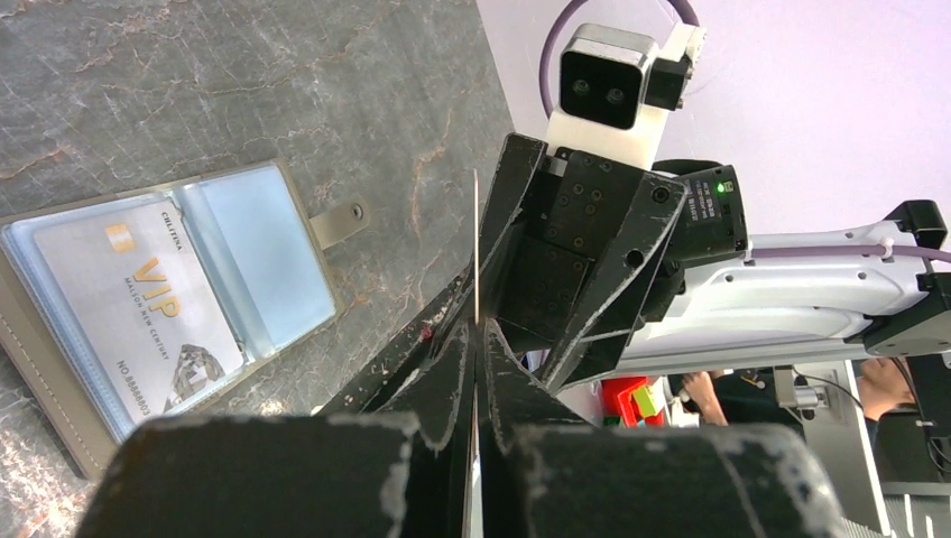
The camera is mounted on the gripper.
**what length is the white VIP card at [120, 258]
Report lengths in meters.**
0.085 meters

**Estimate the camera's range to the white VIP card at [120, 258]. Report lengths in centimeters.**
20.0 centimeters

